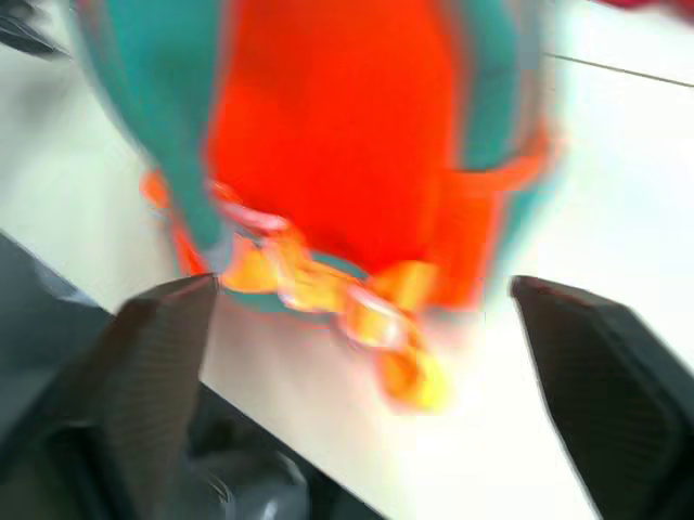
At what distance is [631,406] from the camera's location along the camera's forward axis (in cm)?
6.2

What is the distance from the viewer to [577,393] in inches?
2.96

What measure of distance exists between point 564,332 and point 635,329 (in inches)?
0.53

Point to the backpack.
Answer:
(325,140)

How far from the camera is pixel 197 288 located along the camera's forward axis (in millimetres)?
94

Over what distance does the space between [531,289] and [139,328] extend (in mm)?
80

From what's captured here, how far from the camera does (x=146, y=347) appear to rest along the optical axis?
0.067 meters

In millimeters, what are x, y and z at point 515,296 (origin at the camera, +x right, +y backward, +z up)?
(43, -104, -9)

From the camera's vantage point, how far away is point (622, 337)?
0.066 m

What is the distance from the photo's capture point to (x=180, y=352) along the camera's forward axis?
81 millimetres

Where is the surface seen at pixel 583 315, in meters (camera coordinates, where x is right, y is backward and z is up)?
(0.042, -0.073, -0.010)

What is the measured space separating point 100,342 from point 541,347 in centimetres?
8.3

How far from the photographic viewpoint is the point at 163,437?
7.2 cm

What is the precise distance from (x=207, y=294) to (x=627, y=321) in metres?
0.083

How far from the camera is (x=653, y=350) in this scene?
6.4 centimetres

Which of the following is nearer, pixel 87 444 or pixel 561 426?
pixel 87 444
